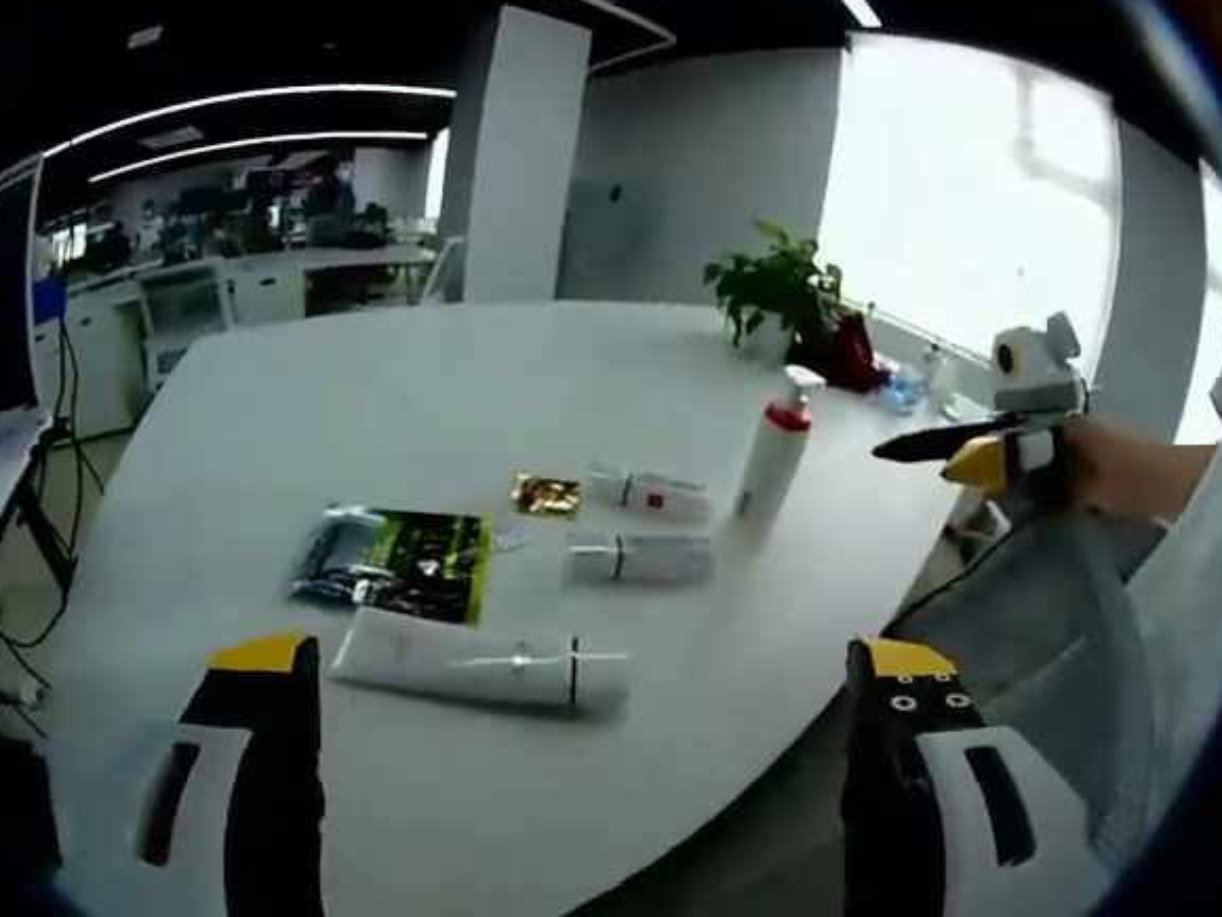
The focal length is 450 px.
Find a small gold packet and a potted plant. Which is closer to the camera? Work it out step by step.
Small gold packet: pixel (540, 496), depth ~ 43.6 cm
Potted plant: pixel (774, 296), depth ~ 95.7 cm
Depths: 43.6 < 95.7
Answer: small gold packet
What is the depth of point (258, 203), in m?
3.313
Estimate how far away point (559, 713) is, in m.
0.237
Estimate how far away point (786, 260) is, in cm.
95.9
